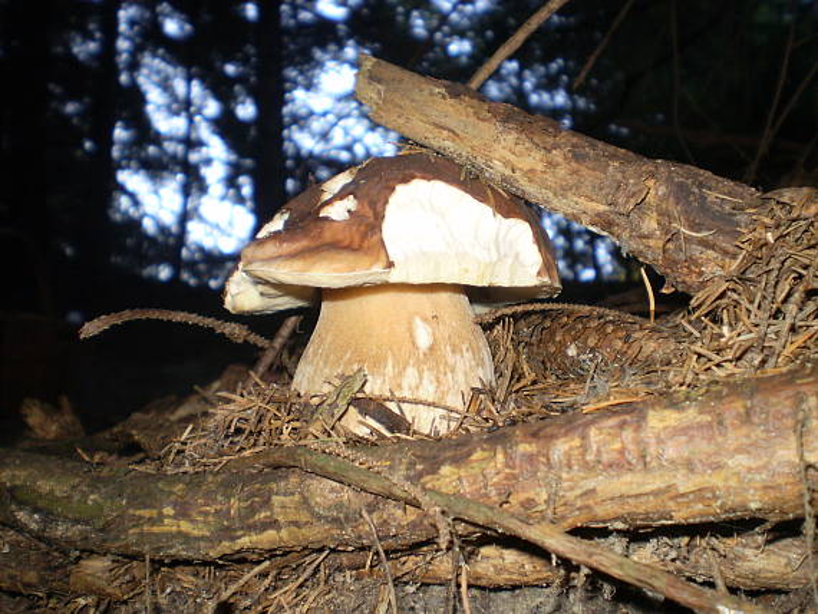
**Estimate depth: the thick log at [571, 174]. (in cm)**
23.4 centimetres.

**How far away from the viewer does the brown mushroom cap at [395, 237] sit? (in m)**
0.220 metres.

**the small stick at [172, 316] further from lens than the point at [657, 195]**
Yes.

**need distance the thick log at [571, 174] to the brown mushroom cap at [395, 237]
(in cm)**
6.5 centimetres.

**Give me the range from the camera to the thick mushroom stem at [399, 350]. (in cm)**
25.3 centimetres.

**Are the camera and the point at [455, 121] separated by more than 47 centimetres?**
No.

